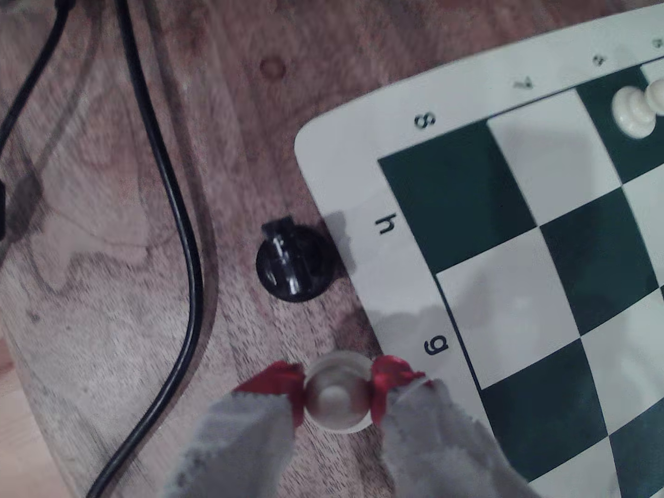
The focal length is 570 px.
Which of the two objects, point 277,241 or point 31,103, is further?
point 31,103

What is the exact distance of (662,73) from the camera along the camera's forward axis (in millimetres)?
168

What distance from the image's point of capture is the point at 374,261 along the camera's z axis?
16.0 centimetres

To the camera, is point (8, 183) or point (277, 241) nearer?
point (277, 241)

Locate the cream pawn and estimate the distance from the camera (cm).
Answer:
(336, 400), 12.0 cm

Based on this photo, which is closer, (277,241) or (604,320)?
(277,241)

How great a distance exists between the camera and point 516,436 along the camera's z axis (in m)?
0.157

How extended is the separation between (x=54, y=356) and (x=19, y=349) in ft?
0.048

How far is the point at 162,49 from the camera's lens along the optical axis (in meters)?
0.166

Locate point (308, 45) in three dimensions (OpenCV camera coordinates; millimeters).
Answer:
(-7, -63, 166)

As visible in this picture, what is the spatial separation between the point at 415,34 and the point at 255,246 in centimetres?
8.3

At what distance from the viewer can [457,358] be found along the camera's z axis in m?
0.158

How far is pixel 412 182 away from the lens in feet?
0.533

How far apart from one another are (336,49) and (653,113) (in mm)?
110

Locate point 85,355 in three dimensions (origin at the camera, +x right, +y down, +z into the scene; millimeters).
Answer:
(-75, 32, 158)

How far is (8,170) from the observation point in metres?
0.163

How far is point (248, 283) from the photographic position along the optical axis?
16.0cm

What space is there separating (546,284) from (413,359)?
0.153 ft
